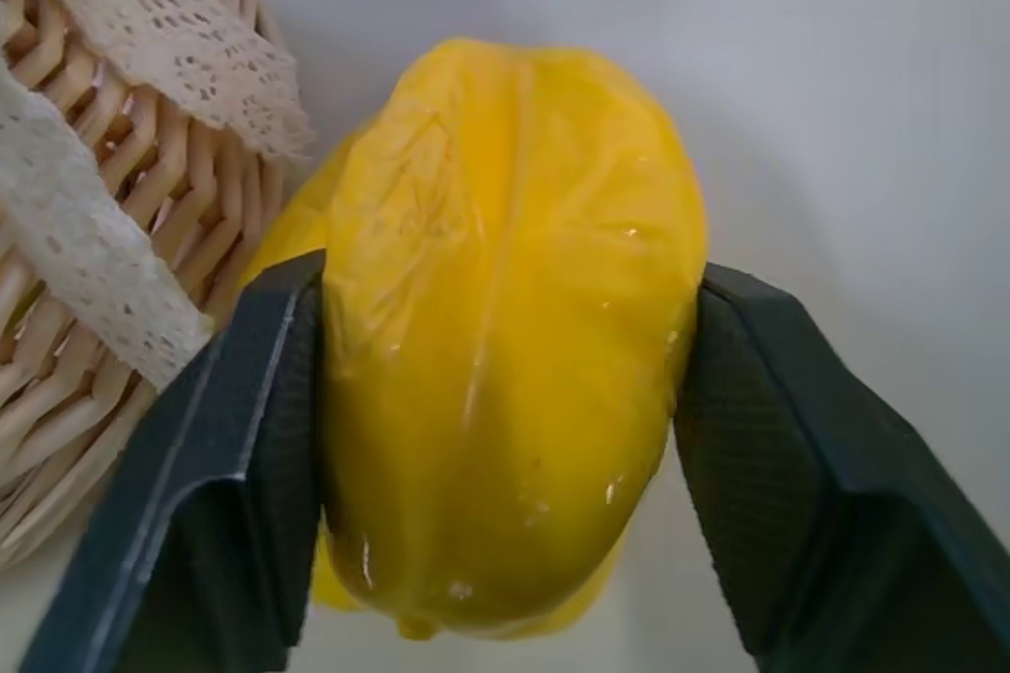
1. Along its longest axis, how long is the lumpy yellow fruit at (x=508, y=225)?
74mm
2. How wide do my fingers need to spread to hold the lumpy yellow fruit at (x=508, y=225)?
40mm
